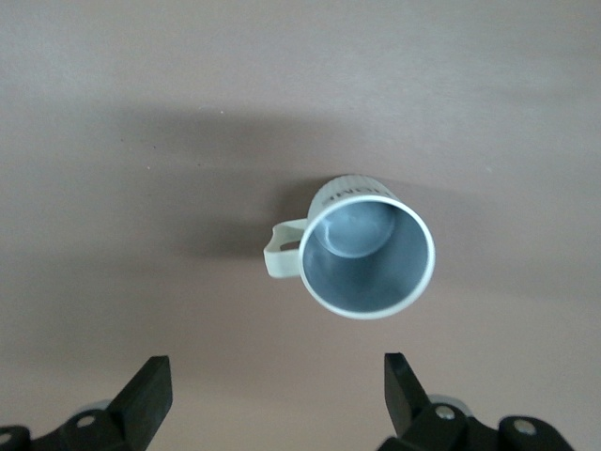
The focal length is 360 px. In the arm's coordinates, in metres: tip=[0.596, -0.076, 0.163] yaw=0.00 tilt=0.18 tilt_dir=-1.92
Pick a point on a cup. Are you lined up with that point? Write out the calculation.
Cup: pixel (362, 258)
Spot straight below the gripper: (300, 240)
Error right in the picture: about 0.054 m
Error up in the picture: about -0.012 m
Picture right, in the arm's axes = (cos(yaw), sin(yaw)) = (cos(0.00), sin(0.00)) = (1.000, 0.000)
Picture up, in the arm's axes = (-sin(yaw), cos(yaw)) = (0.000, 1.000)
Move = error right * picture right + error up * picture up = 0.054 * (1.000, 0.000) + (-0.012) * (0.000, 1.000) = (0.054, -0.012) m
New position = tip + move = (0.596, -0.076) + (0.054, -0.012) = (0.650, -0.088) m
Distance to move = sqrt(0.054^2 + (-0.012)^2) = 0.055 m
Lined up (within 0.02 m)? 0.055 >= 0.02, so no
